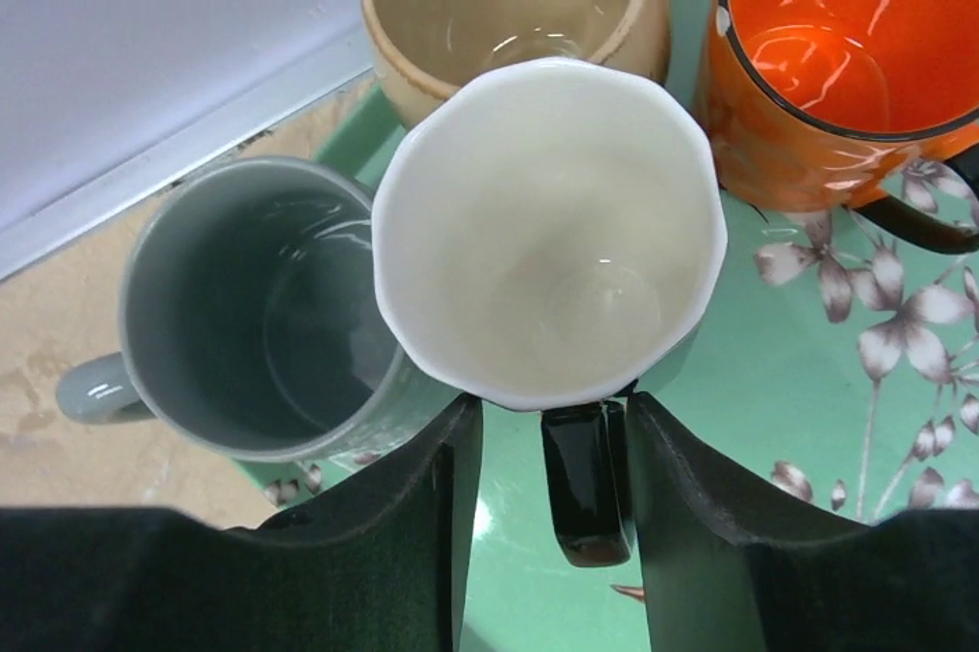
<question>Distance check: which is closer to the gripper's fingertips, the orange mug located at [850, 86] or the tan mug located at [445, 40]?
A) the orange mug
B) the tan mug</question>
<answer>B) the tan mug</answer>
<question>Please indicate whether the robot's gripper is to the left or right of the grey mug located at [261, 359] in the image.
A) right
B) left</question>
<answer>A) right</answer>
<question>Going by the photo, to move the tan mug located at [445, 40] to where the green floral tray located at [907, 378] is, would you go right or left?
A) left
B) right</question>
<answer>B) right</answer>
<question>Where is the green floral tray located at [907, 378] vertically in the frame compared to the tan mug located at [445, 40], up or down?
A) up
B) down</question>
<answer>B) down</answer>
